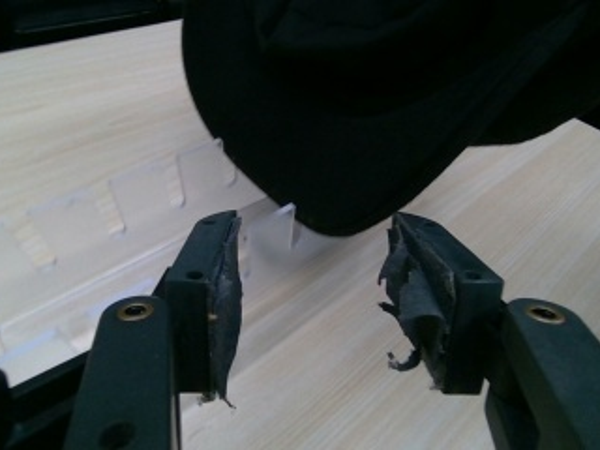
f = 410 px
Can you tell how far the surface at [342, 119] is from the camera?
about 18.5 centimeters
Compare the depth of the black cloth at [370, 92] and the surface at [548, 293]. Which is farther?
the surface at [548, 293]
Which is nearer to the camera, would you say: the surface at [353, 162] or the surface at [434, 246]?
the surface at [434, 246]
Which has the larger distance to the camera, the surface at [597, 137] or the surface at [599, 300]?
the surface at [597, 137]
